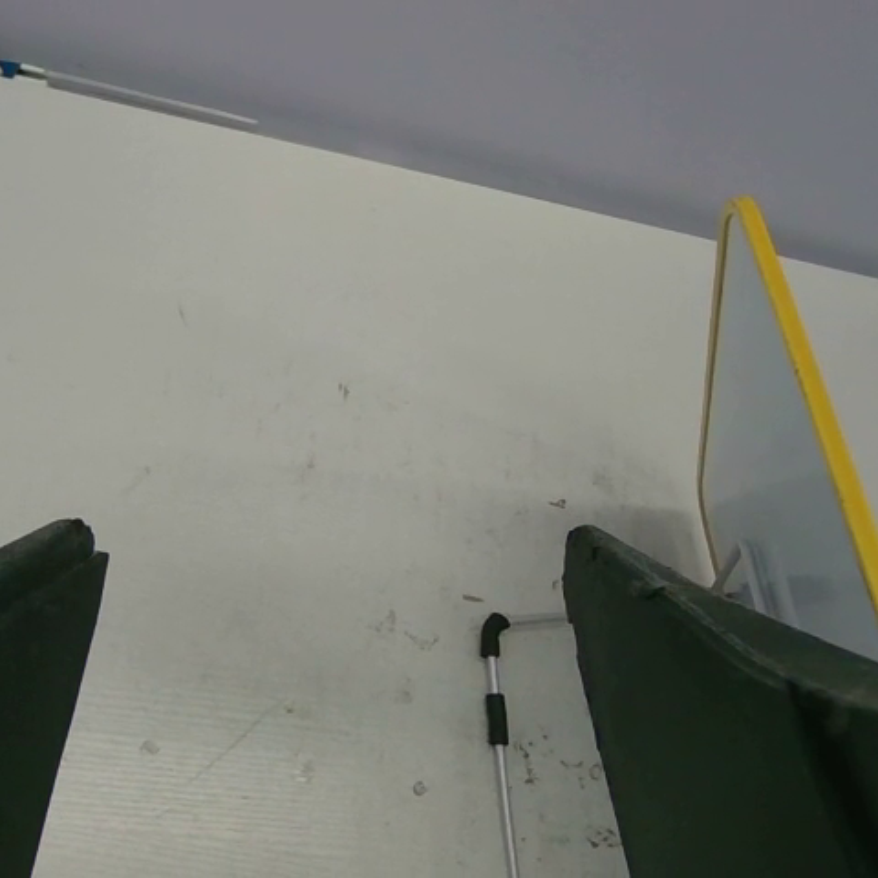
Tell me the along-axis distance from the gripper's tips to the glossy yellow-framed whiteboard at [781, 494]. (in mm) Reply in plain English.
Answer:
To be level with the glossy yellow-framed whiteboard at [781, 494], the gripper must still advance 87 mm.
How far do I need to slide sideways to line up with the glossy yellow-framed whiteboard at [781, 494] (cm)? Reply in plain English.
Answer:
The sideways correction needed to align the end effector with the glossy yellow-framed whiteboard at [781, 494] is 15.8 cm right.
